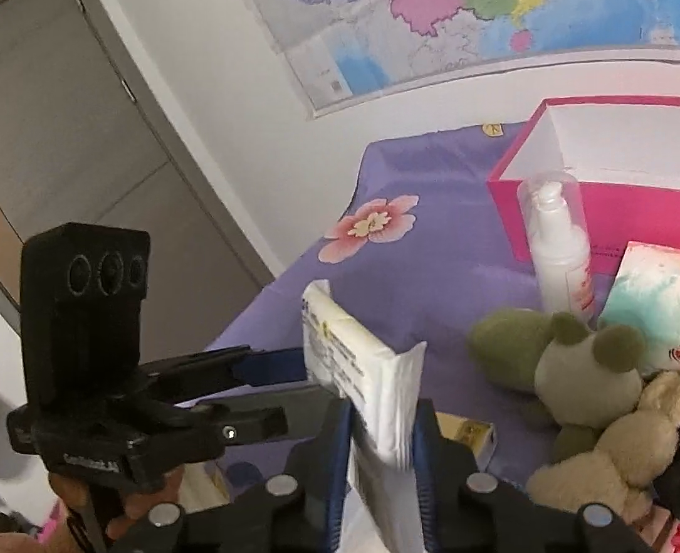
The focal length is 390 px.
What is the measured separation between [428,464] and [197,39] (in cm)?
116.6

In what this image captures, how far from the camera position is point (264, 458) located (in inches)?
12.16

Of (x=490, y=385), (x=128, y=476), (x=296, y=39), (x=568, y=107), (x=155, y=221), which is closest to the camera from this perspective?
(x=128, y=476)

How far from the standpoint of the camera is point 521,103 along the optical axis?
0.451 meters

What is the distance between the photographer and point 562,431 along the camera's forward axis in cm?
18.5

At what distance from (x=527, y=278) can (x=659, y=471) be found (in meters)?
0.225

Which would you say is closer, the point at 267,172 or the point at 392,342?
the point at 392,342

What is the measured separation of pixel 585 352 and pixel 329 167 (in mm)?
804

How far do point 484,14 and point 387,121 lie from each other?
0.296 meters

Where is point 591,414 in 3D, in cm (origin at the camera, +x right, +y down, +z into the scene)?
(13.9, 7.5, 17.0)

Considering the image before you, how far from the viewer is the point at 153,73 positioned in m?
1.184

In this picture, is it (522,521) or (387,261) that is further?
(387,261)

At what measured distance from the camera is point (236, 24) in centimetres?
73.6

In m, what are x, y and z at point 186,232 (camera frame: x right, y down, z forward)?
(-0.589, -0.177, 1.391)

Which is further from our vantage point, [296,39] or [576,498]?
[296,39]

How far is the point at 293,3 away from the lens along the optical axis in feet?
1.939

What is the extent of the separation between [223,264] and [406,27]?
1191mm

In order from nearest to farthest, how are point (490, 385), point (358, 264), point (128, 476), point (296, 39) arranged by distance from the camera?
1. point (128, 476)
2. point (490, 385)
3. point (358, 264)
4. point (296, 39)

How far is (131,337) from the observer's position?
18.8 centimetres

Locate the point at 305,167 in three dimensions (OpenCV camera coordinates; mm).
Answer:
(-93, -285, 976)

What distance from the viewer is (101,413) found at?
0.126m

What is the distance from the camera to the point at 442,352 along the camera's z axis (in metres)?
0.305

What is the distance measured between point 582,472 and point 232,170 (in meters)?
1.398
